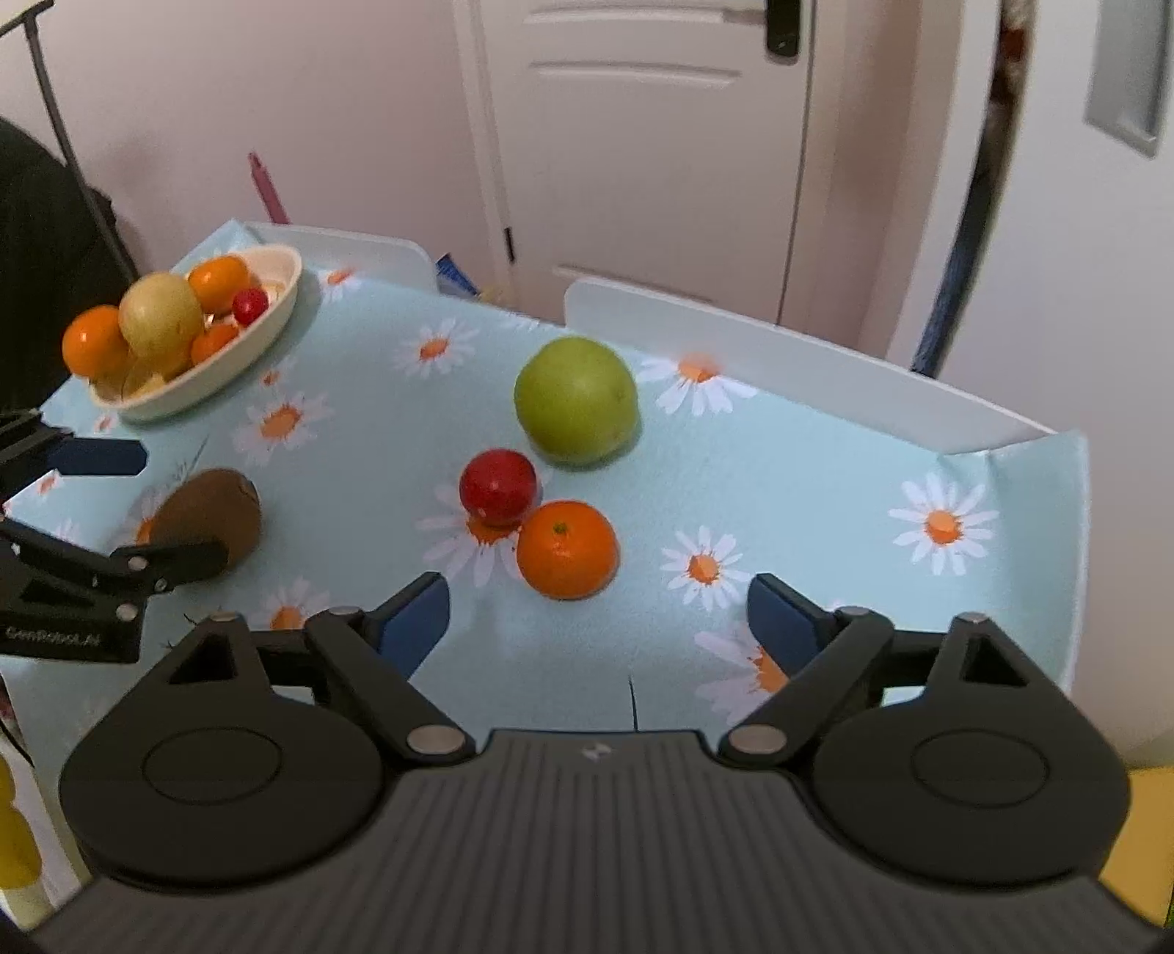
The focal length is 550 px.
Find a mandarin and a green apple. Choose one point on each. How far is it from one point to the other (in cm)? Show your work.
Mandarin: pixel (567, 549), depth ≈ 18.6 cm
Green apple: pixel (577, 401), depth ≈ 21.6 cm
Offset across the image ≈ 5.4 cm
Depth offset = 21.6 - 18.6 = 3.0 cm
Total distance = sqrt(offset across the image^2 + depth offset^2) = sqrt(5.4^2 + 3.0^2) = 6.2 cm
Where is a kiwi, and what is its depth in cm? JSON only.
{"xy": [210, 518], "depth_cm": 19.8}
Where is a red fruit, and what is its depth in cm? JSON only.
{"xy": [497, 486], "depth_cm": 21.2}
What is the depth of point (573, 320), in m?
0.305
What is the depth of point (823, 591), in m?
0.196
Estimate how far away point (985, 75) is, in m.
0.156
